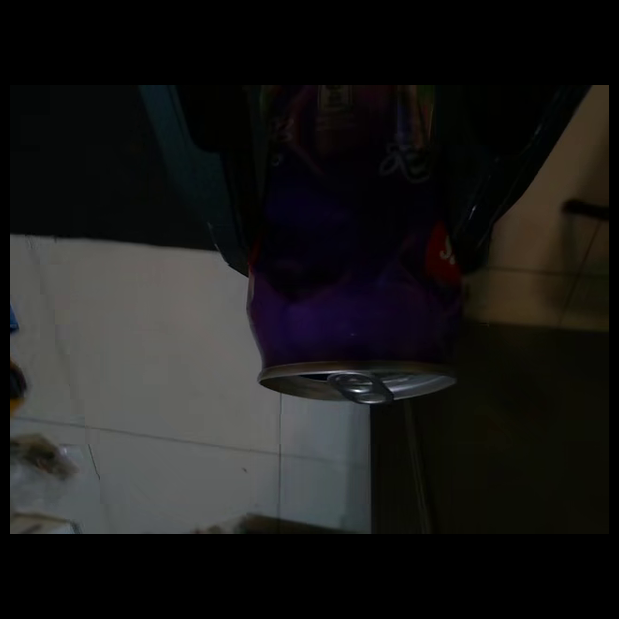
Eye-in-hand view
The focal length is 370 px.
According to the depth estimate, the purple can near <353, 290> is 72 millimetres from the camera.
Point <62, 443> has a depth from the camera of 951 millimetres.
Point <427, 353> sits 75 millimetres from the camera.
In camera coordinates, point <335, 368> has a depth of 72 millimetres.
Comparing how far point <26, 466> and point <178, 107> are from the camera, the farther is point <26, 466>.
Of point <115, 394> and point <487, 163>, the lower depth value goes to point <487, 163>.
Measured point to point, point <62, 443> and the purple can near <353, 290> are 1132 millimetres apart.
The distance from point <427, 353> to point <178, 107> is 63 millimetres.
